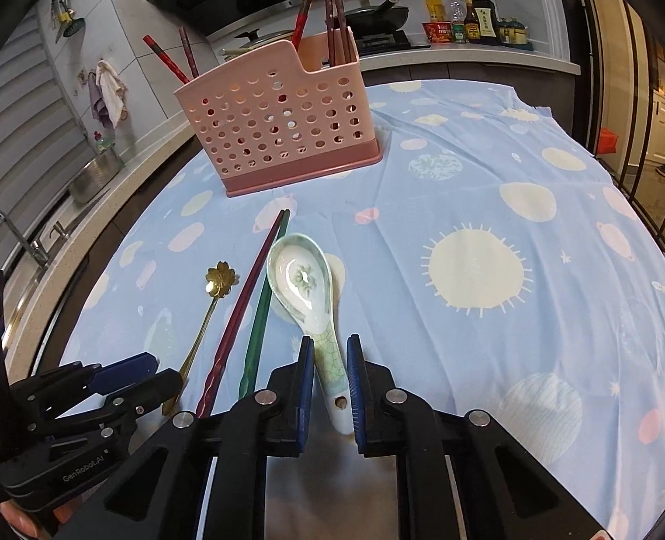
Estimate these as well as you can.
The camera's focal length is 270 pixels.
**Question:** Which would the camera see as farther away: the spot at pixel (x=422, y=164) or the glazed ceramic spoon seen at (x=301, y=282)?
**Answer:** spot at pixel (x=422, y=164)

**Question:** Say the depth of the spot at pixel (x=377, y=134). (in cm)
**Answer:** 30.2

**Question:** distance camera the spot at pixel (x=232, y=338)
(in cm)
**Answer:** 16.1

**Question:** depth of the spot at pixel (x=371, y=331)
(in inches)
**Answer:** 5.5

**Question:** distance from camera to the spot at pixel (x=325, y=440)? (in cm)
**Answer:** 10.8

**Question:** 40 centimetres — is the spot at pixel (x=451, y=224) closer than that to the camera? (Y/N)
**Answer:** Y

